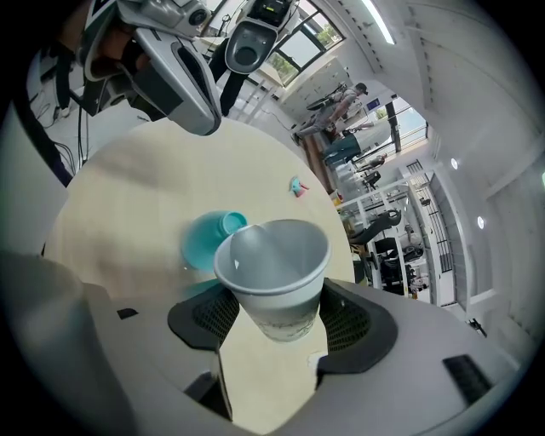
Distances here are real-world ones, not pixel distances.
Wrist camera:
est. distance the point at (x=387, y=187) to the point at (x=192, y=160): 212 centimetres
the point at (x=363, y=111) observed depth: 295 centimetres
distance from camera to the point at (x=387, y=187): 144 centimetres
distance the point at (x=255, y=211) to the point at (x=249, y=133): 29 centimetres
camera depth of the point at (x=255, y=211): 30 centimetres
